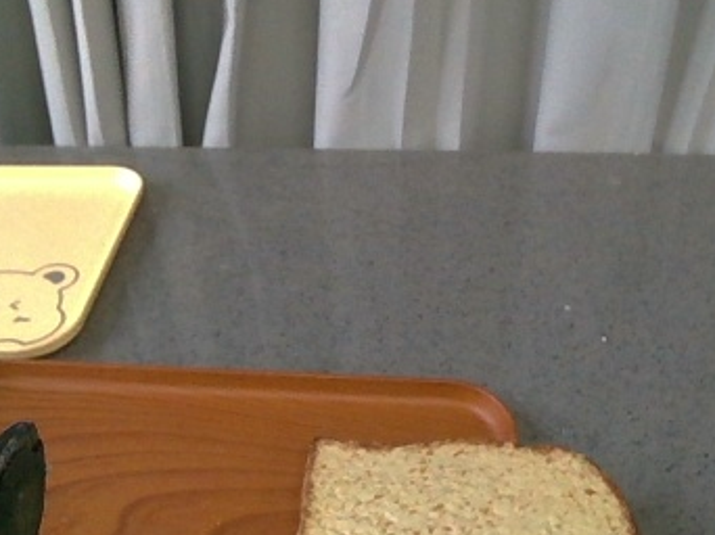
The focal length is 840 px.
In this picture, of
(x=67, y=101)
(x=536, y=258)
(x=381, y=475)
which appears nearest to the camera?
(x=381, y=475)

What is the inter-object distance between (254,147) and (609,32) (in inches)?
11.80

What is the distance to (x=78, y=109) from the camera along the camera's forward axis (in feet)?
2.285

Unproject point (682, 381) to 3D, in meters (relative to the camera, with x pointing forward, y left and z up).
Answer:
(0.477, -0.183, -0.064)

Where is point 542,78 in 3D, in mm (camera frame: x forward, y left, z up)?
(675, -148, 152)

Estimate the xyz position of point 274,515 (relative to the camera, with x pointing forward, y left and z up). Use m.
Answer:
(0.394, 0.039, -0.117)

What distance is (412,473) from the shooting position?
38.8 centimetres

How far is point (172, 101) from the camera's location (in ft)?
2.254

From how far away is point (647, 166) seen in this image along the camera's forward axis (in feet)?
2.283

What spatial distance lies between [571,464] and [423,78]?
372mm

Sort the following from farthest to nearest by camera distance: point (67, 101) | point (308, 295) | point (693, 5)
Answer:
point (67, 101) > point (693, 5) > point (308, 295)

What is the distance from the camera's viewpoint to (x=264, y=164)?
68.9 cm

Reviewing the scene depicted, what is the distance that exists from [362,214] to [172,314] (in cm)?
17.5

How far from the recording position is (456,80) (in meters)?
0.669

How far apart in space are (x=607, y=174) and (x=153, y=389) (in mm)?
411

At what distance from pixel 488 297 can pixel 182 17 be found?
0.331 metres

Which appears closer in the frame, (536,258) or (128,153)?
(536,258)

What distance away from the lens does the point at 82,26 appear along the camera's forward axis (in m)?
0.642

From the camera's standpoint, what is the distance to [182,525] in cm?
38.6

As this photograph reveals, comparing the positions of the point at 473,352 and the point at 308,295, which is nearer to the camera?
the point at 473,352

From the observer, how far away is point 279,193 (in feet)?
2.132

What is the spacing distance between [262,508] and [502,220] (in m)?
0.311

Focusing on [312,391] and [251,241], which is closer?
[312,391]
